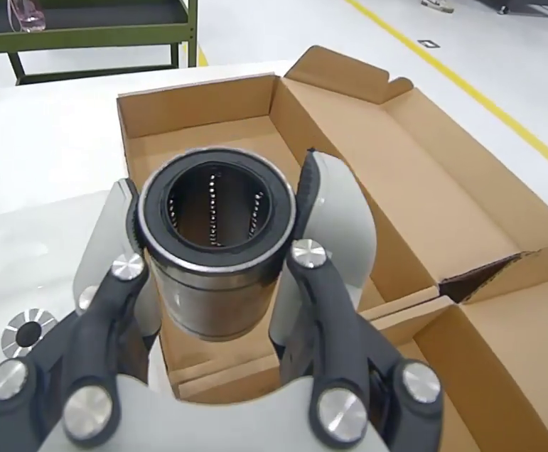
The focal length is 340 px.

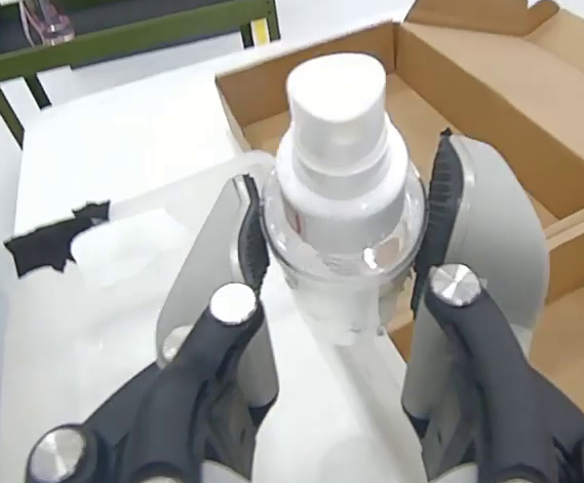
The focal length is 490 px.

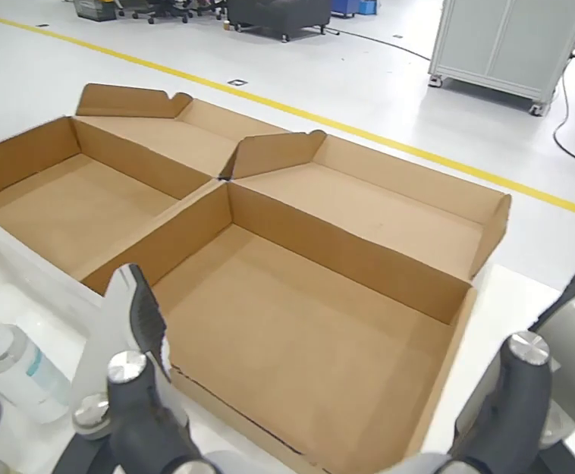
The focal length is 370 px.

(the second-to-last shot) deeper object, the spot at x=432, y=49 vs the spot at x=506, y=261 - the spot at x=432, y=49
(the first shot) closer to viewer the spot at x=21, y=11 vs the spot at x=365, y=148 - the spot at x=365, y=148
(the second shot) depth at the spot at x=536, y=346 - 31.8 cm
